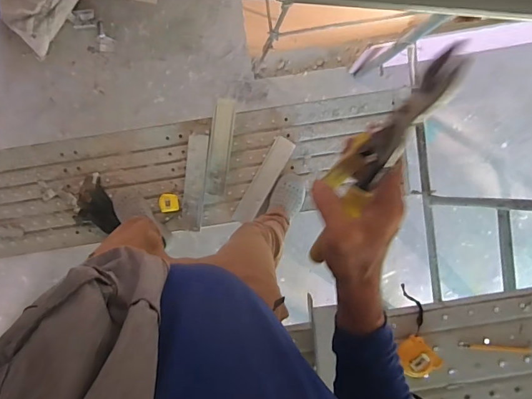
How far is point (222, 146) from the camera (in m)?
1.53
